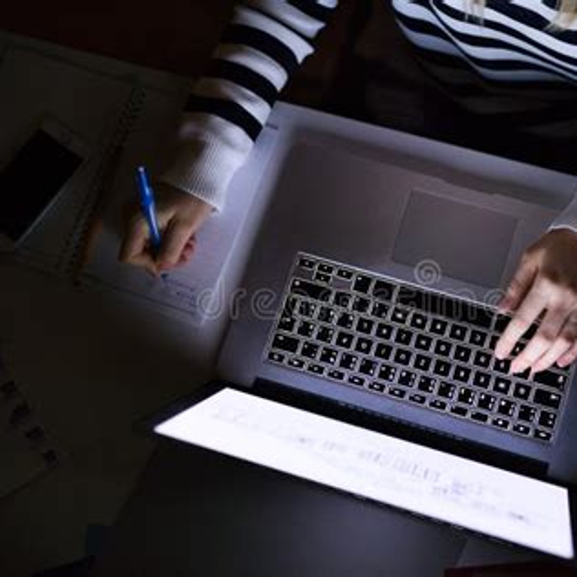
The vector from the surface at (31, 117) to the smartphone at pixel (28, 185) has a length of 7.5 cm.
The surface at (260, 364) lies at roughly 85.3 cm from the camera.
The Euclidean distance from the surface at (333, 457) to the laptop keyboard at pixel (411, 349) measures 12.4 cm.
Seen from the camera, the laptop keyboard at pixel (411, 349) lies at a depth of 83.2 cm.
